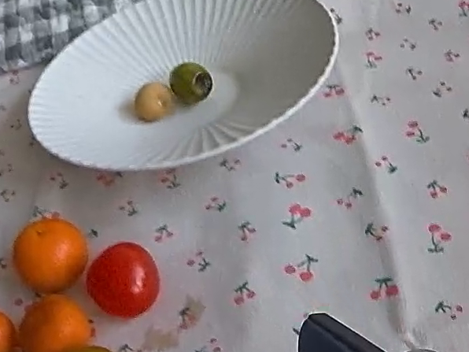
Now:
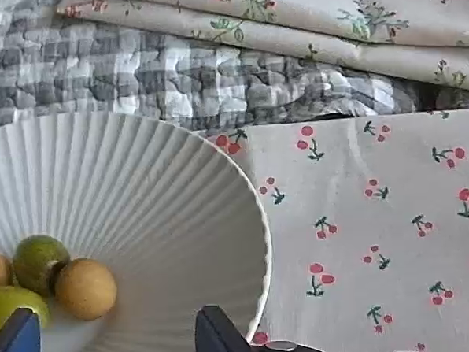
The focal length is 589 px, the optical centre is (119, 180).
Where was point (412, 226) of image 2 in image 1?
[429, 25]
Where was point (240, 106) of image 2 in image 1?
out of view
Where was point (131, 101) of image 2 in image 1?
out of view
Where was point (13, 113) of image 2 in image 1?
out of view
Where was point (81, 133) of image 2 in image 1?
out of view
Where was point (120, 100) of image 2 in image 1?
out of view
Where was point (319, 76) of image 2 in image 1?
out of view
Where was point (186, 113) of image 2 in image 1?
out of view
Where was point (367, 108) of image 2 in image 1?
out of view
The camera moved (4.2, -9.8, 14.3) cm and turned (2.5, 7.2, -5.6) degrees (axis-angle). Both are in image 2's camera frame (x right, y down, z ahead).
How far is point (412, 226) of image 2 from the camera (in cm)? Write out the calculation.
Same point in image 1: (429, 25)
Lens distortion: too large to triangulate
Depth by eye ≈ 26.0 cm
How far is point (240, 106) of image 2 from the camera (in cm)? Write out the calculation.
Same point in image 1: out of view, so can't triangulate
Depth by eye ≈ 32.9 cm
